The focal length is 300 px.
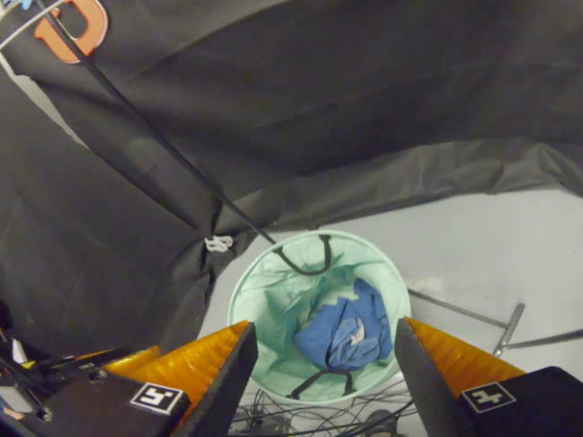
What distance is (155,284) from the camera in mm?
1245

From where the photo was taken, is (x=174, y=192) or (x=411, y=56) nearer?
(x=411, y=56)

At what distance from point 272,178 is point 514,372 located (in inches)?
41.64

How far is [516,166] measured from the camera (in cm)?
77.2

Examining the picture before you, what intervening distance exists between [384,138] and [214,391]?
911mm

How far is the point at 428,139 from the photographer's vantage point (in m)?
0.845

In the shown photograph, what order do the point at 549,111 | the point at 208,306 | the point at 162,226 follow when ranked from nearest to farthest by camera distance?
the point at 549,111
the point at 162,226
the point at 208,306

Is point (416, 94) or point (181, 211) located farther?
point (181, 211)

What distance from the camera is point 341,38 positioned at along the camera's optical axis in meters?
0.541

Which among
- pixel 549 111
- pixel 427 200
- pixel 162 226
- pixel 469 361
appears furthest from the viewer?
pixel 162 226

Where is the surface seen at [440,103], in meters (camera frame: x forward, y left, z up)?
(0.695, -0.424, 0.382)

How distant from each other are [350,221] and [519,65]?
93.5 centimetres

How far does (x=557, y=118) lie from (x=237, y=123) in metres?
1.060

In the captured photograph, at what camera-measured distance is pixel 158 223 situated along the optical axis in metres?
1.149

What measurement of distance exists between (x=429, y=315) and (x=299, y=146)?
744 mm

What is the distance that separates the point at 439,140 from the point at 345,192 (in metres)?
0.440

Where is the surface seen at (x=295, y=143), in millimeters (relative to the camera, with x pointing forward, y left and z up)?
(904, -10, 275)

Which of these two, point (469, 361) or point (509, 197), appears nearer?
point (469, 361)

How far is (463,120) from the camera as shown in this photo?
73.7cm

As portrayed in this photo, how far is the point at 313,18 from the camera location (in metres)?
0.492

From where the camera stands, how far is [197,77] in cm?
65.5

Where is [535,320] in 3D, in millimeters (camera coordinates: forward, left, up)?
(551, -686, -344)

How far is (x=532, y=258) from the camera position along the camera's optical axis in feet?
2.173
